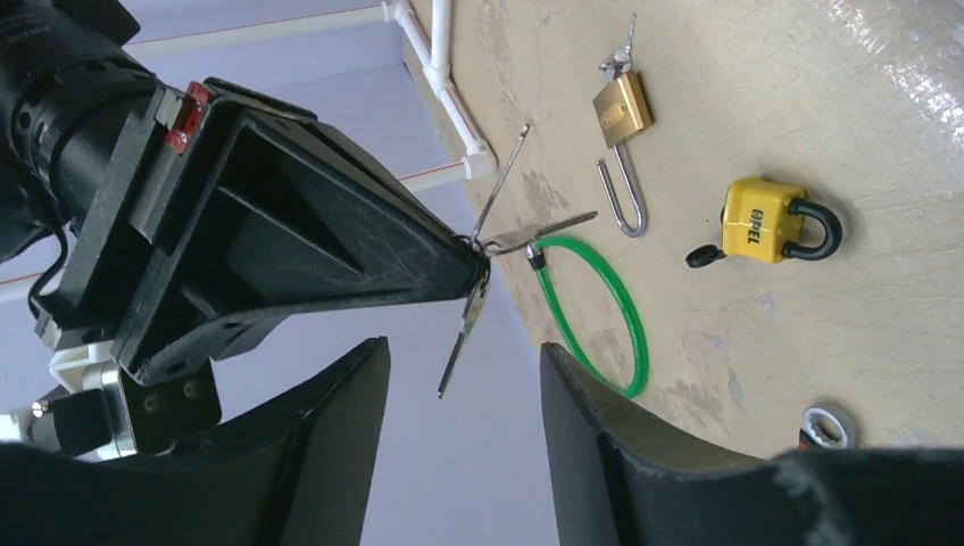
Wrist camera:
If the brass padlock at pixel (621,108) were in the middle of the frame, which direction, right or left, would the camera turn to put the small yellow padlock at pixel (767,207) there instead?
right

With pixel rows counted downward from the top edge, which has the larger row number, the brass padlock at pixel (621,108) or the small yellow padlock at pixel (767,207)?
the small yellow padlock

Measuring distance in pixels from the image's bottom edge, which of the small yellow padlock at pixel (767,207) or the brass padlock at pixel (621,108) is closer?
the small yellow padlock

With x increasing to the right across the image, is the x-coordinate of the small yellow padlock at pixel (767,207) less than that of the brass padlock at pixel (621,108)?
no

